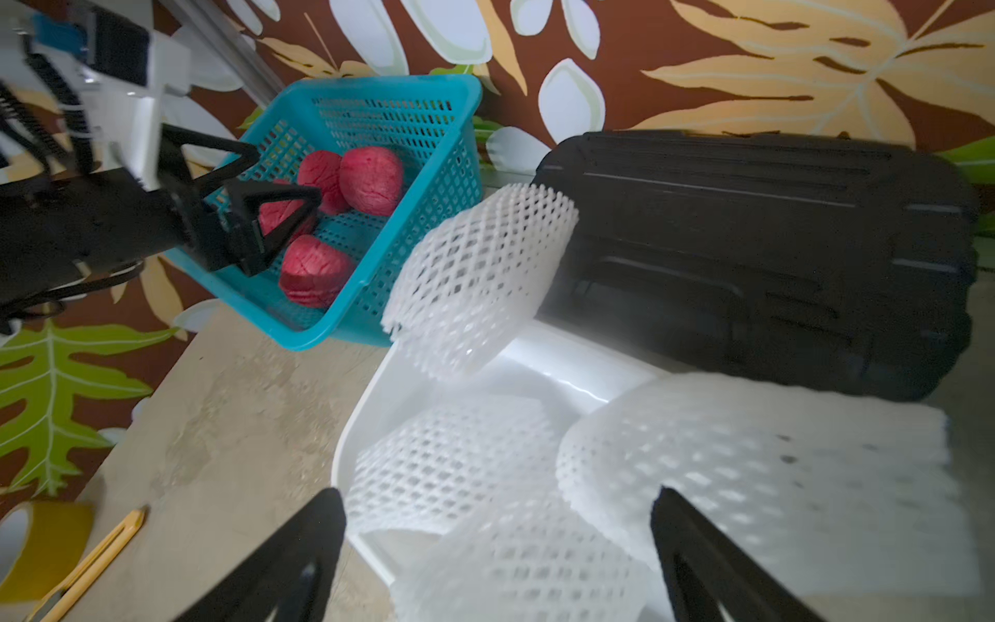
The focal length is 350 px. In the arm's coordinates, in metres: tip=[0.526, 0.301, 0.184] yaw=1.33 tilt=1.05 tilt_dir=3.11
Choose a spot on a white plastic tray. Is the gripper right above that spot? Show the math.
White plastic tray: pixel (551, 366)
Spot straight below the gripper: (566, 523)
Gap right in the image ≈ -0.009 m
Gap up in the image ≈ 0.096 m
Image right, in the arm's axes = (cos(yaw), sin(yaw)) = (cos(1.33), sin(1.33)) = (0.238, 0.971)
Image up, in the arm's axes = (-sin(yaw), cos(yaw)) = (-0.971, 0.238)
Move = gap right × image right + gap up × image up = -0.009 × (0.238, 0.971) + 0.096 × (-0.971, 0.238) = (-0.095, 0.014) m
Goal = tip + move = (0.526, 0.301) + (-0.095, 0.014) = (0.431, 0.315) m
Distance to move = √((-0.095)² + 0.014²) = 0.096 m
Lined up (within 0.02 m)? 0.096 ≥ 0.02, so no
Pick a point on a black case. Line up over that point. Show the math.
Black case: pixel (775, 257)
Spot straight below the gripper: (566, 523)
Gap right in the image ≈ 0.127 m
Gap up in the image ≈ 0.116 m
Image right, in the arm's axes = (cos(yaw), sin(yaw)) = (cos(1.33), sin(1.33)) = (0.238, 0.971)
Image up, in the arm's axes = (-sin(yaw), cos(yaw)) = (-0.971, 0.238)
Move = gap right × image right + gap up × image up = 0.127 × (0.238, 0.971) + 0.116 × (-0.971, 0.238) = (-0.082, 0.151) m
Goal = tip + move = (0.526, 0.301) + (-0.082, 0.151) = (0.444, 0.452) m
Distance to move = √((-0.082)² + 0.151²) = 0.172 m
Lined up already (within 0.02 m)? 0.172 ≥ 0.02, so no
